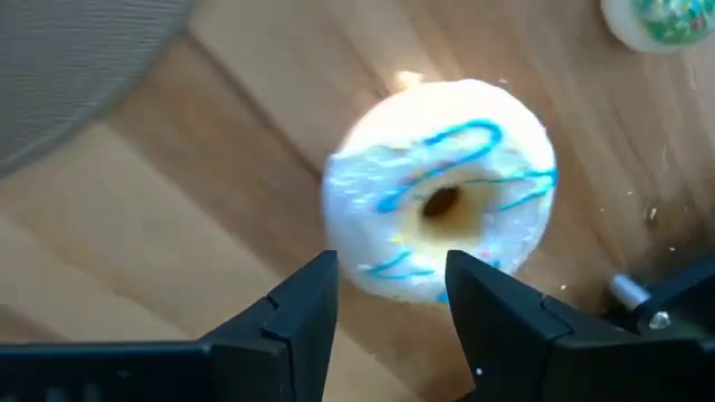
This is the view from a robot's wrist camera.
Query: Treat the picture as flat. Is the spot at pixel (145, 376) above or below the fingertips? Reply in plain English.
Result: In the picture, the spot at pixel (145, 376) is below the fingertips.
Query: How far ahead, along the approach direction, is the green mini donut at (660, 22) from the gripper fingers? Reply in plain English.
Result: Measured along the approach axis, the fingertips are short of the green mini donut at (660, 22) by 3.2 cm.
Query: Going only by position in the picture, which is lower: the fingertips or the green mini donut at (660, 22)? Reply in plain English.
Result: The fingertips are lower in the picture.
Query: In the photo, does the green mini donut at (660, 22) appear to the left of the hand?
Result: no
